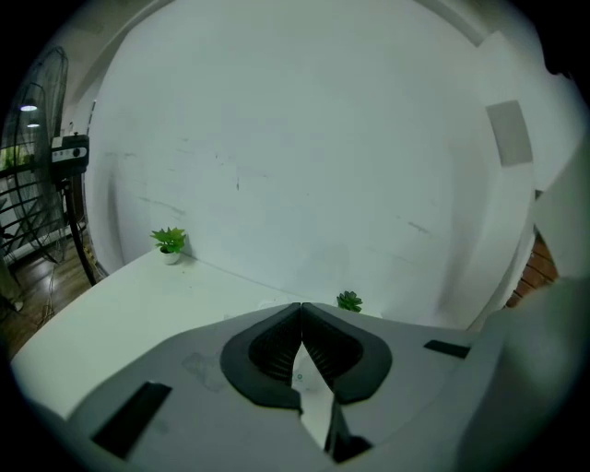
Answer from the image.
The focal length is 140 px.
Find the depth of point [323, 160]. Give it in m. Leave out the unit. 0.271
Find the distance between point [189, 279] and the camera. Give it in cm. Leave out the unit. 30.3
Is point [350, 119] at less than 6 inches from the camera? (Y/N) N.
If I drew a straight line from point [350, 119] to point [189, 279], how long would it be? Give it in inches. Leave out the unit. 21.3
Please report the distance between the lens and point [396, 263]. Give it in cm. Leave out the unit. 33.4
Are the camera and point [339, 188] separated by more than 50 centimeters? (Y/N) N.
